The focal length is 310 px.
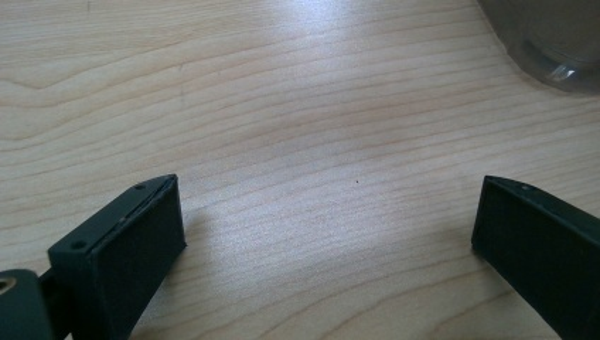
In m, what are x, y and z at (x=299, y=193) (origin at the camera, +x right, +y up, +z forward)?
(0.000, -0.008, 0.105)

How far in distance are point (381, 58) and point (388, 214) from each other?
0.231 feet

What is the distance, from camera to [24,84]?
126 mm

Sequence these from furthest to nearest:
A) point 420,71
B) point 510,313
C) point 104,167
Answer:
point 420,71 → point 104,167 → point 510,313

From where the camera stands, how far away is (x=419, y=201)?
0.339ft

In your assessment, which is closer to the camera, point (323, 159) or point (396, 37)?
point (323, 159)

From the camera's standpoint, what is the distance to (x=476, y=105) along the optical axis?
12.1cm

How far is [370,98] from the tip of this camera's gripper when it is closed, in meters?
0.04

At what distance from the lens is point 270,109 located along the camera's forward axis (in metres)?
0.12

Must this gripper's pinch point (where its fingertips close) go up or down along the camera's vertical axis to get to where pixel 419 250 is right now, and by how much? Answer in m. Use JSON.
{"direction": "down", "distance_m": 0.018}

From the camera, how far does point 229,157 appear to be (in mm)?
111

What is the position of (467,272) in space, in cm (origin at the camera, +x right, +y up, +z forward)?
(5.1, -3.1, 9.3)

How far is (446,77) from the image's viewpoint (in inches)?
5.03

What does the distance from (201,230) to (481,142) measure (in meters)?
0.10

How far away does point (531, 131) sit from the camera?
11.6cm

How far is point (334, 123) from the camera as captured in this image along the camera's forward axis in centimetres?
11.7

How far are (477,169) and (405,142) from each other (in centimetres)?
2.7

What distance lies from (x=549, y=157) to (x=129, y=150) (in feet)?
0.50

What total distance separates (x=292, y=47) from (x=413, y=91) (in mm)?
56

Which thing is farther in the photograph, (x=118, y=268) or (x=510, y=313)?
(x=510, y=313)

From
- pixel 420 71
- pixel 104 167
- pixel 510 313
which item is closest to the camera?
pixel 510 313

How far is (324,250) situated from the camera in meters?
0.10

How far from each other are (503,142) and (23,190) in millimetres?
172

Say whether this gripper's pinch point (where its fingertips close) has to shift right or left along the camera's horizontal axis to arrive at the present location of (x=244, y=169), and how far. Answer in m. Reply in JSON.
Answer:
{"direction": "left", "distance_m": 0.029}

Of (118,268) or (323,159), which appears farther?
(323,159)

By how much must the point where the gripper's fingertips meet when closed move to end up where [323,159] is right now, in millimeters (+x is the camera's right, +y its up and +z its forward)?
(-1, 11, -3)

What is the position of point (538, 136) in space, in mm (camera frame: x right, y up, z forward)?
(90, 13, 115)
